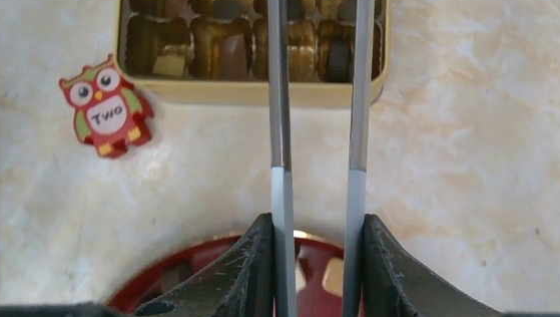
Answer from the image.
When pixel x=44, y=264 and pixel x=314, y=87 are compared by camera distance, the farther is pixel x=44, y=264.
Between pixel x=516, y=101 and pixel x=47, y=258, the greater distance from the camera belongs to pixel x=47, y=258.
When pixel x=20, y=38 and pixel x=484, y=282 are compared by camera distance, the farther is pixel x=20, y=38.
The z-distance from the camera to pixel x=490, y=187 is 31 centimeters.
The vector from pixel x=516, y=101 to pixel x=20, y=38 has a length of 40 centimeters.
